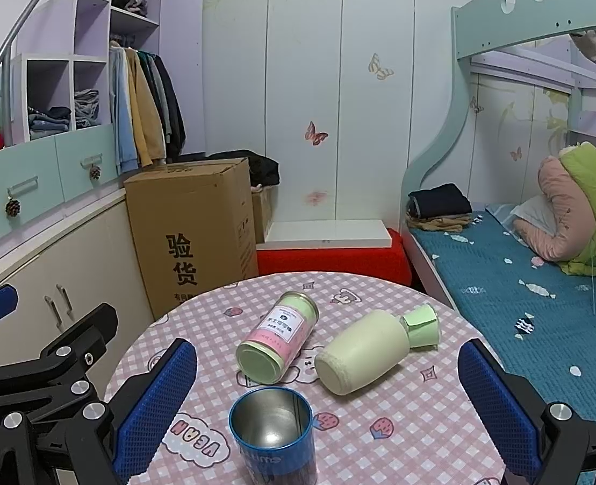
Q: Tell me how far into the scene the surface at (145, 187) sits, measured from the camera. Roughly is fine. Write numbers in words.
A: One thousand one hundred eighty-two millimetres.
Q: Locate the teal mattress with one point.
A: (568, 322)
Q: Tell me the distance between the camera and the pale green bottle located at (370, 351). Roughly is fine. Write numbers in words.
A: Three hundred seventy-eight millimetres.
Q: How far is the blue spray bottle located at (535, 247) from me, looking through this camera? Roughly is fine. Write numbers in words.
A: Not in view.
